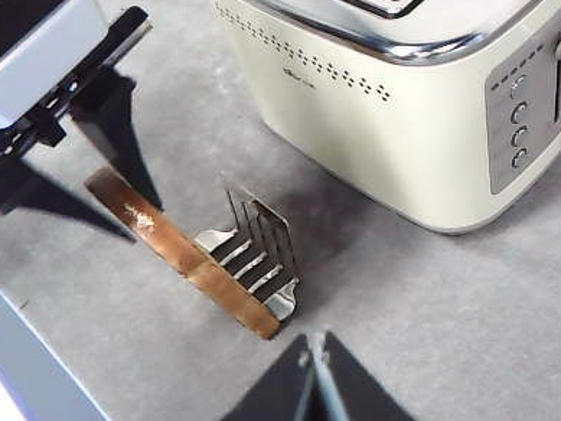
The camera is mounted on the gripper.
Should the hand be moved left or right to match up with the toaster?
Right for the toaster.
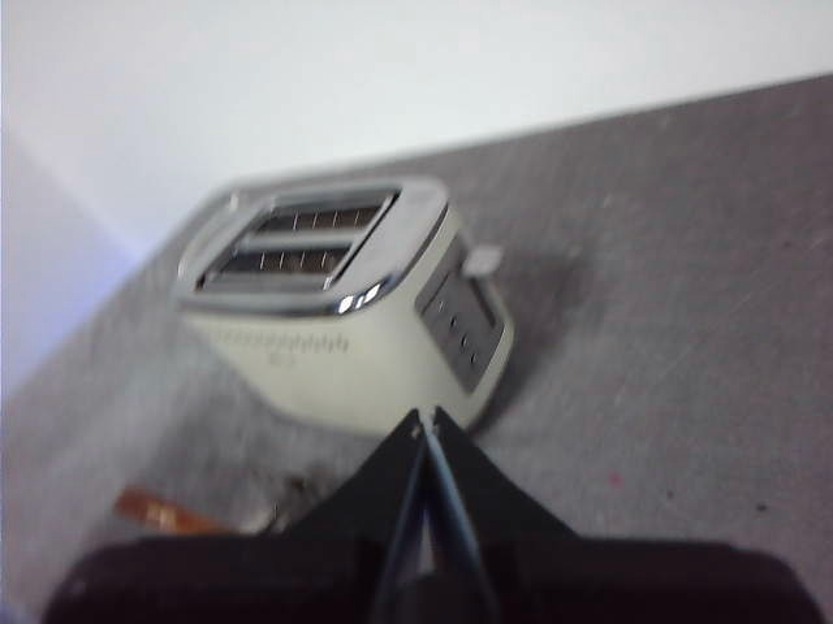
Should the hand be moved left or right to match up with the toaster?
Left for the toaster.
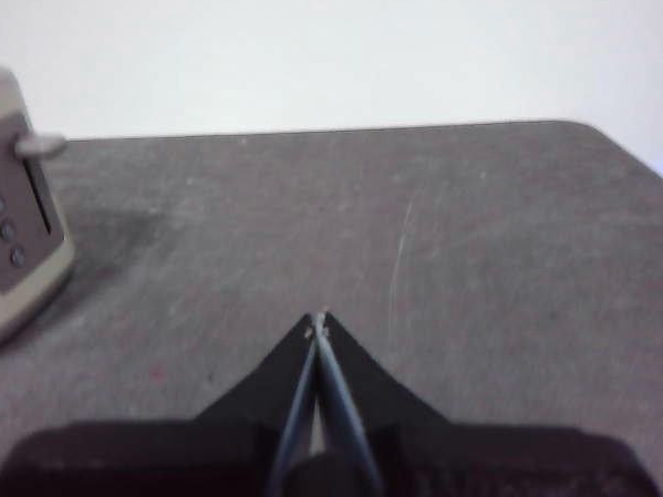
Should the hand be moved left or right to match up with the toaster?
Left for the toaster.
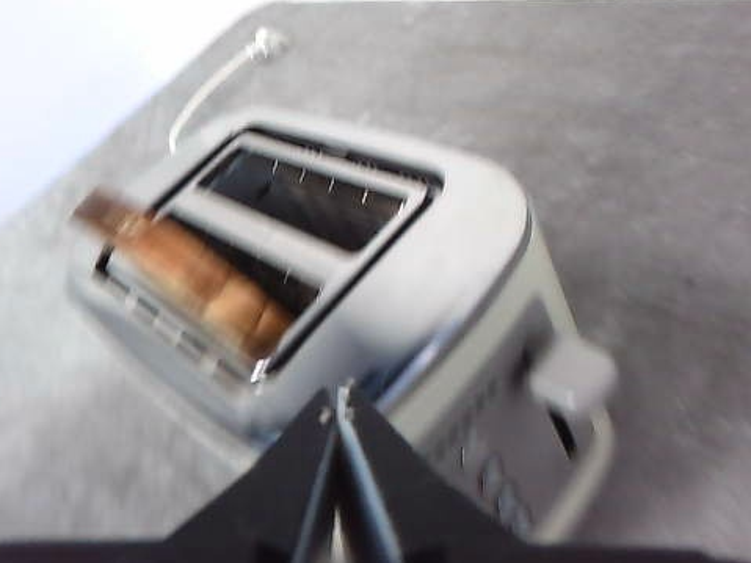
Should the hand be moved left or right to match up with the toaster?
Right for the toaster.
